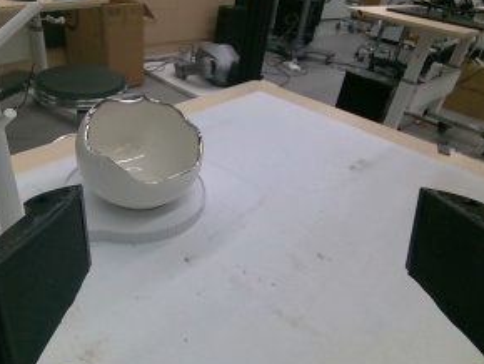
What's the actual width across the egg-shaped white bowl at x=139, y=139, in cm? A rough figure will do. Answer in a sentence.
The egg-shaped white bowl at x=139, y=139 is roughly 13 cm across.

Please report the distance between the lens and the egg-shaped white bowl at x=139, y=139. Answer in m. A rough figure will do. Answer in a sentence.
Along the camera's viewing axis, the egg-shaped white bowl at x=139, y=139 is 0.43 m out.

